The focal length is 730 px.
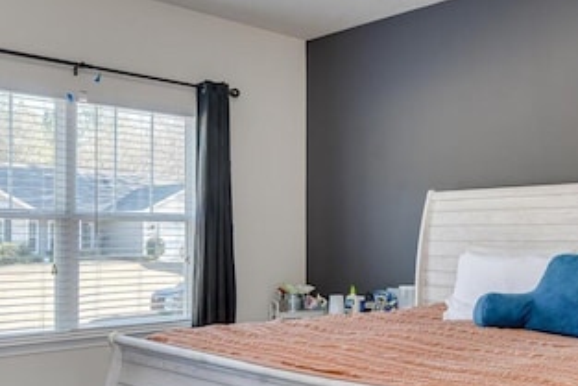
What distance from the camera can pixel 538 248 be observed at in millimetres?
3689

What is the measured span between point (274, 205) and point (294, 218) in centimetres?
22

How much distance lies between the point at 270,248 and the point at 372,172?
0.91 m

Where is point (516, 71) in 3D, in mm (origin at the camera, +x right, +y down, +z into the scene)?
(1312, -705, 4094)

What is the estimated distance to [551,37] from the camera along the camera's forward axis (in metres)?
3.91

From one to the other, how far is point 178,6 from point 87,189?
4.27 feet

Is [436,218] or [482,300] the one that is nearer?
[482,300]

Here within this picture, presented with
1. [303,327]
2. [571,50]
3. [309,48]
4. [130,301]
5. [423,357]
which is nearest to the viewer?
[423,357]

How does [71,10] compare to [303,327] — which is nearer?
[303,327]

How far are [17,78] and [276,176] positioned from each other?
185cm

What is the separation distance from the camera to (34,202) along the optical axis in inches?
166

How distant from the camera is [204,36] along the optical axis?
4.91 m

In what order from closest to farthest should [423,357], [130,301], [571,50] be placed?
1. [423,357]
2. [571,50]
3. [130,301]

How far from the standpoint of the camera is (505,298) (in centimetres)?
312

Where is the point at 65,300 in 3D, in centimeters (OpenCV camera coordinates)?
(-125, 61, 431)

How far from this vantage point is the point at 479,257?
12.1ft

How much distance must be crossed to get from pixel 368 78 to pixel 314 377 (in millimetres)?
3257

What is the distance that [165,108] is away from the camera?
4726mm

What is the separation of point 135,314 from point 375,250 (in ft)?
5.20

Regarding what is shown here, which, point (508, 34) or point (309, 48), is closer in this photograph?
point (508, 34)

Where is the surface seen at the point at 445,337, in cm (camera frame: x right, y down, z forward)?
(63, 57, 286)

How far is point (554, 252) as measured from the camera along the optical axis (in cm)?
360

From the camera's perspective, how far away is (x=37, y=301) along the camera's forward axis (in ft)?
13.8
